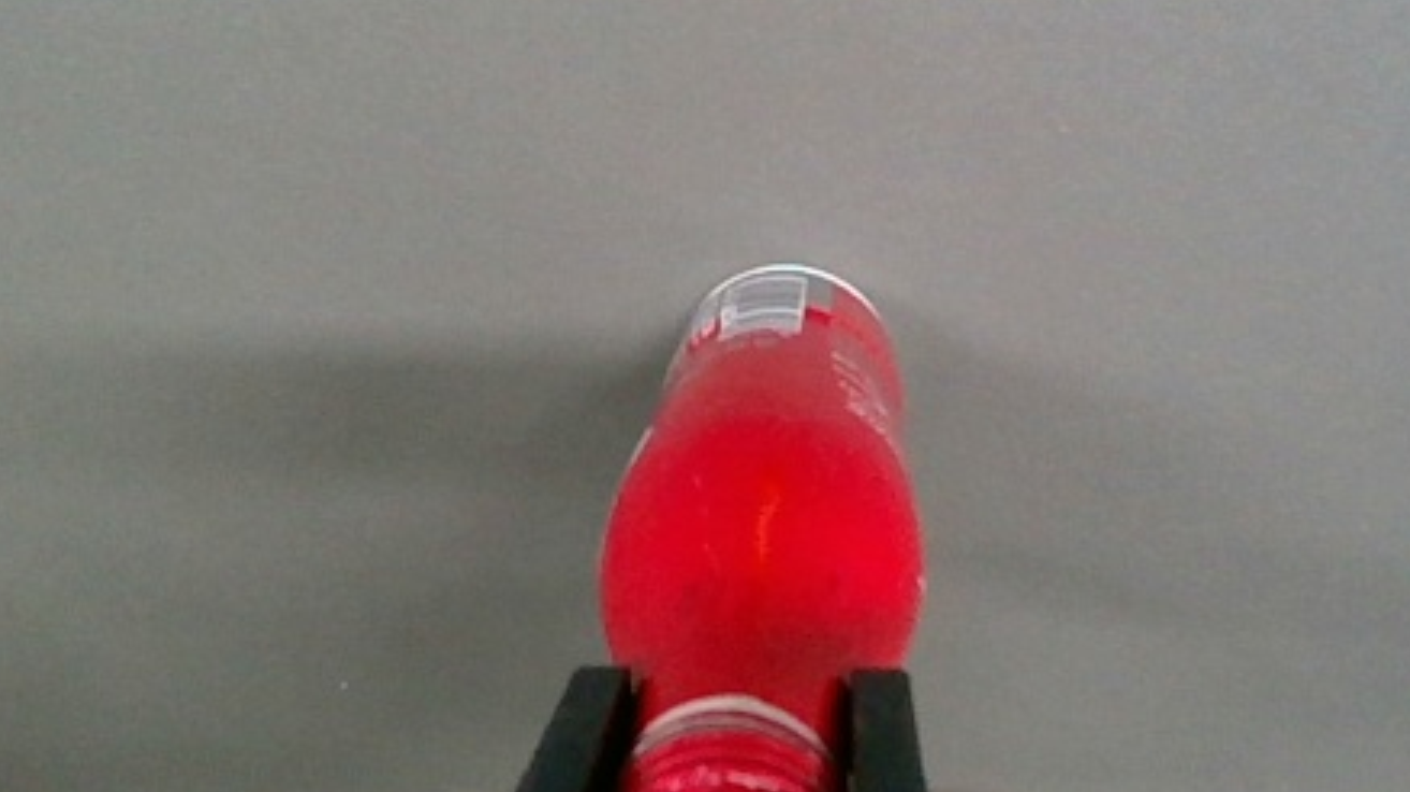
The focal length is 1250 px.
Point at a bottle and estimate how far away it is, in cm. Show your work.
Pixel: (761, 568)
Opposite edges: (610, 648), (903, 655)
Apparent size = sqrt((903 - 610)^2 + (655 - 648)^2) = 293 px
True size: about 3.9 cm
Distance from the camera = focal length * true size / apparent size = 1250 * 3.9 / 293 = 16.6 cm
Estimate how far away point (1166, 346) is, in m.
0.300
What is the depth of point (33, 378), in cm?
30.7
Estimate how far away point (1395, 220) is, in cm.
29.1
